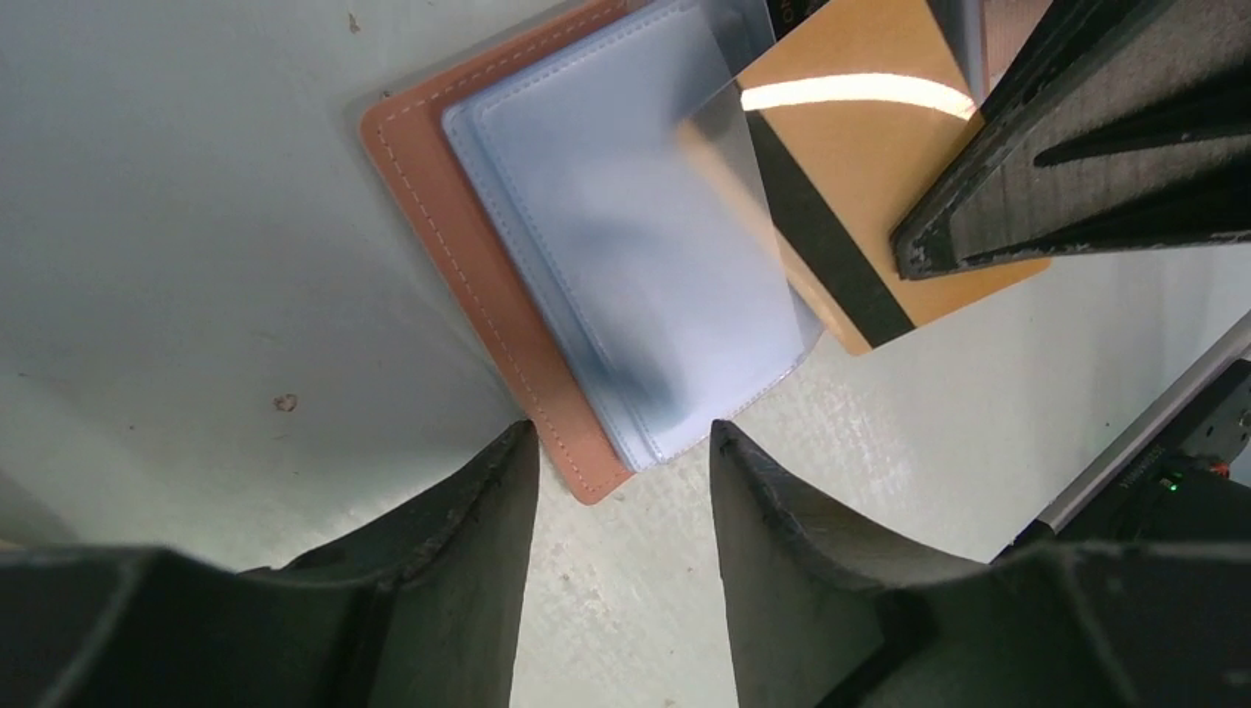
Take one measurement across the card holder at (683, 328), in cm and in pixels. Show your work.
Real size ≈ 9.4 cm
Opposite edges: (563, 50), (744, 404)
Size in pixels = √((744 − 563)² + (404 − 50)²) = 398 px
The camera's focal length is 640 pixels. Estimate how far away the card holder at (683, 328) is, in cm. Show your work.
Depth = focal length × real size ÷ size in pixels = 640 × 9.4 ÷ 398 = 15.1 cm
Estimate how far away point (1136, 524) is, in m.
0.318
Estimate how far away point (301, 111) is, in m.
0.109
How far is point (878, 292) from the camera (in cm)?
15.9
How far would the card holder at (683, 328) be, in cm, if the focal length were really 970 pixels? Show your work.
Depth = focal length × real size ÷ size in pixels = 970 × 9.4 ÷ 398 = 22.9 cm
